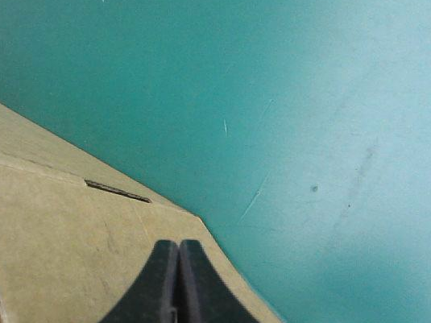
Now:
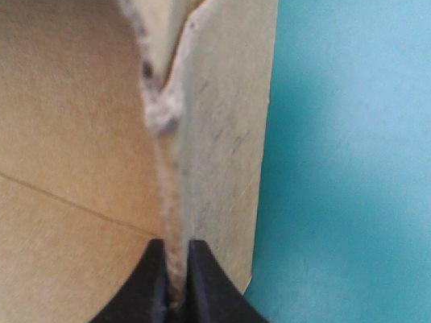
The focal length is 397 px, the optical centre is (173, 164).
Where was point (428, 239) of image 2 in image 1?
[308, 104]
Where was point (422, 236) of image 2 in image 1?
[303, 103]
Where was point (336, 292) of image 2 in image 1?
[241, 155]
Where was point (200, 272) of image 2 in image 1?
on the gripper
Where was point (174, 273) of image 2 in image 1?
moved
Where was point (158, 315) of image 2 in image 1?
on the gripper
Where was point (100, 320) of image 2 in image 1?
on the gripper
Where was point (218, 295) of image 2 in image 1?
on the gripper
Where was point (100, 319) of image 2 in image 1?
on the gripper
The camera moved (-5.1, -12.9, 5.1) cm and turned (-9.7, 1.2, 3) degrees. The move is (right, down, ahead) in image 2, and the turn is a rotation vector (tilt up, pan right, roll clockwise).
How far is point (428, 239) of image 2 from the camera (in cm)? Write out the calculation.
Same point in image 1: (308, 104)
Lens distortion: small
With the camera's turn undone = (308, 104) rotated by (9.7, -1.2, -3) degrees = (299, 26)
Shift in y = 26 - 239 = -213 px
Pixels from centre = 26 - 164 = -138 px
Depth = (focal length * move down - pixels from centre * move ahead) / shift = (397 * (-12.9) - (-138) * 5.1) / (-213) = (-5121.3 - (-703.8)) / (-213) = -4417.5 / (-213) = 20.7 cm
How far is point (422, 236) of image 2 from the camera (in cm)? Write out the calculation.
Same point in image 1: (303, 103)
Lens distortion: small
With the camera's turn undone = (303, 103) rotated by (9.7, -1.2, -3) degrees = (294, 25)
Shift in y = 25 - 236 = -211 px
Pixels from centre = 25 - 164 = -139 px
Depth = (focal length * move down - pixels from centre * move ahead) / shift = (397 * (-12.9) - (-139) * 5.1) / (-211) = (-5121.3 - (-708.9)) / (-211) = -4412.4 / (-211) = 20.9 cm
